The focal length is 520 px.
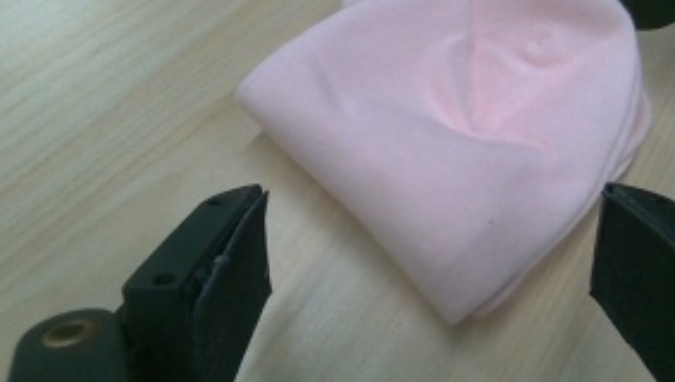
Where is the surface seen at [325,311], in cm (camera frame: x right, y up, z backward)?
(-0.3, -2.9, -12.7)

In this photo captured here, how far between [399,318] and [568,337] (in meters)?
0.043

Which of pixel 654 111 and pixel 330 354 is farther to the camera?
pixel 654 111

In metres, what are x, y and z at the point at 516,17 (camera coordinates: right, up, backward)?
(0.050, 0.049, -0.140)

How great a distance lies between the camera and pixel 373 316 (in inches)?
4.98

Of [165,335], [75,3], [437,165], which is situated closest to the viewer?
[165,335]

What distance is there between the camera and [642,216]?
0.077 metres

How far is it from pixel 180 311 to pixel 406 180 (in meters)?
0.062

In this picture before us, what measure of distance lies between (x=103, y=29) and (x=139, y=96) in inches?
1.18

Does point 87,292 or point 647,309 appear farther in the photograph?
point 87,292

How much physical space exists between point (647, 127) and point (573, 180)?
0.053 metres

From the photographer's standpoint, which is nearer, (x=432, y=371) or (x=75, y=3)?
(x=432, y=371)

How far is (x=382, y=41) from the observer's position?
5.32 inches

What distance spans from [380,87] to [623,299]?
0.248 feet

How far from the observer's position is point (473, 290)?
113 millimetres

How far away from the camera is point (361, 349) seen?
0.123 m

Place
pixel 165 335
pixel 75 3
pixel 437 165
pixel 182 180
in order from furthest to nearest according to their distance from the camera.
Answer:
pixel 75 3 > pixel 182 180 > pixel 437 165 > pixel 165 335

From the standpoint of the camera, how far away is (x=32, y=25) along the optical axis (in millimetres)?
167

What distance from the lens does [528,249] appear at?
112mm

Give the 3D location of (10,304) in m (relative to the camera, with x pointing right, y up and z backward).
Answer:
(-0.076, -0.027, -0.127)

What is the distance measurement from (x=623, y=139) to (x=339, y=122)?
0.072 metres

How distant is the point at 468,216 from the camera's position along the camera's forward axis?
112 millimetres

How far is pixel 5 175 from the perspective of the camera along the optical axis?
0.143 metres
